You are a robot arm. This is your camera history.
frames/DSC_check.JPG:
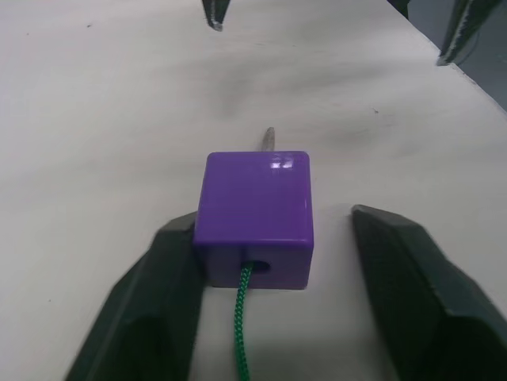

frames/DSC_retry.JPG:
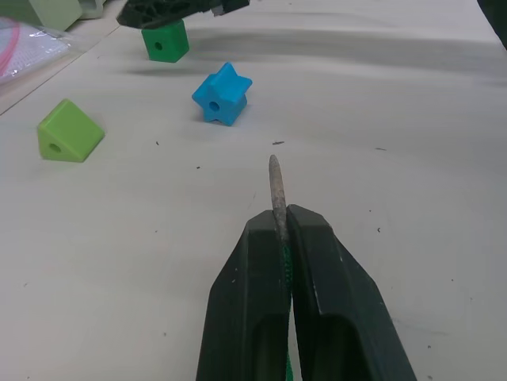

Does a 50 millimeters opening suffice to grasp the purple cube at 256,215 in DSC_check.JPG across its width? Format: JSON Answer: {"result": true}
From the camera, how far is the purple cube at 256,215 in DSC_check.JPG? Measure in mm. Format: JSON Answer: {"result_mm": 76}
